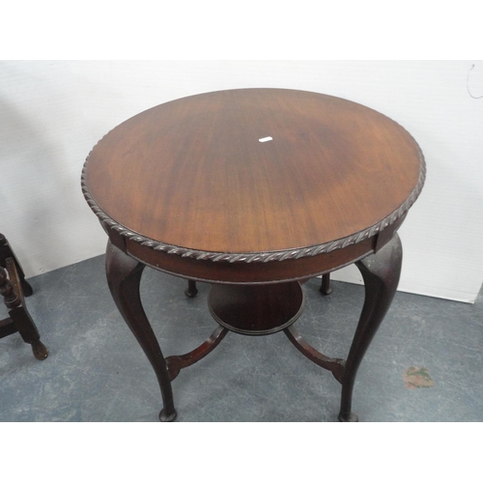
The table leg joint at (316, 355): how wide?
0.03 metres
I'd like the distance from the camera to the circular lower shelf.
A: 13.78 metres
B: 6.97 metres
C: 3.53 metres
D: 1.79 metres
D: 1.79 metres
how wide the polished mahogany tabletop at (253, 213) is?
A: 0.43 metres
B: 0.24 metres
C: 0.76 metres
C: 0.76 metres
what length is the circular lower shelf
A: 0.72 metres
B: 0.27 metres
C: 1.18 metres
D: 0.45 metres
B: 0.27 metres
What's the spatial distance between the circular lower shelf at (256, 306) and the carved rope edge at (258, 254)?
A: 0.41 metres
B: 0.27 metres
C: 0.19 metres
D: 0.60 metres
D: 0.60 metres
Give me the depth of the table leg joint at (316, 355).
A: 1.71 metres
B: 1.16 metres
A: 1.71 metres
